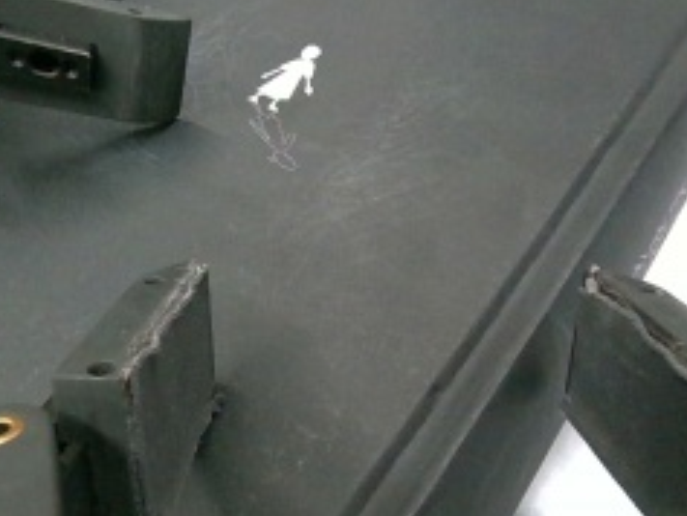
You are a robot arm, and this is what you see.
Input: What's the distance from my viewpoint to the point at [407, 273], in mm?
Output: 105mm, roughly.
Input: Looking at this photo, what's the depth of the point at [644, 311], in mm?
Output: The point at [644, 311] sits about 82mm away.
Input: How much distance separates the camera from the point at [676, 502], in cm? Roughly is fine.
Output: Roughly 7cm from the viewpoint.
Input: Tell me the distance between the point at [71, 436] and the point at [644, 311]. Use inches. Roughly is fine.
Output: Around 3in.
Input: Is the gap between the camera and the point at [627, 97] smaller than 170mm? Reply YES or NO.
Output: YES
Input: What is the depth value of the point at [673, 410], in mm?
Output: The camera is 74mm from the point at [673, 410].
